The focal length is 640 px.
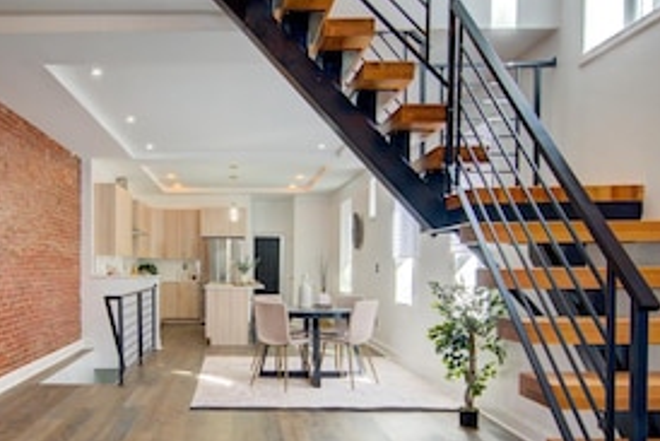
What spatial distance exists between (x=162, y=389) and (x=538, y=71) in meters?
3.98

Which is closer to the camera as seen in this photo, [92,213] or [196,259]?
[92,213]

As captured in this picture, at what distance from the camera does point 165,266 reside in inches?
485

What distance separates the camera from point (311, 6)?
3.63 metres

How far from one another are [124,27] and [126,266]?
7.05 meters

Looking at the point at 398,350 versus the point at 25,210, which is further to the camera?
the point at 398,350

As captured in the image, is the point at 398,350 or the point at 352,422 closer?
the point at 352,422

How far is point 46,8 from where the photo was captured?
369cm

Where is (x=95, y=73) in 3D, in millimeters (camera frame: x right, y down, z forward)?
(-1901, -1162, 4965)

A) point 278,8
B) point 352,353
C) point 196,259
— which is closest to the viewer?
point 278,8

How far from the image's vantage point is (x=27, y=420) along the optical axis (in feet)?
14.1

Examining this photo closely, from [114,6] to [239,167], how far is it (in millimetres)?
5847

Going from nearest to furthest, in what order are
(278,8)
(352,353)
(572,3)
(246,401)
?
(278,8), (572,3), (246,401), (352,353)

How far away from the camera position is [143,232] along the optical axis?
36.3ft

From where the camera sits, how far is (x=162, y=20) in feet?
12.6

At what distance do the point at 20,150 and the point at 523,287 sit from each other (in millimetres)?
5027

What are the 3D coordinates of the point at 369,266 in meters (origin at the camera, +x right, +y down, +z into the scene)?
(0.48, 0.71, 9.63)

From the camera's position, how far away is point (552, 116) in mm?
4456

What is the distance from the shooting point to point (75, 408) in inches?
186

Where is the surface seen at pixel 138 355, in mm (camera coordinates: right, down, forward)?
(-2342, 1634, 7314)

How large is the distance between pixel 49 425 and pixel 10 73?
2.60 meters

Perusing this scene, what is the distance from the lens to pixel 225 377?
6432 millimetres

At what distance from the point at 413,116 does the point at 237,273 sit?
316 inches
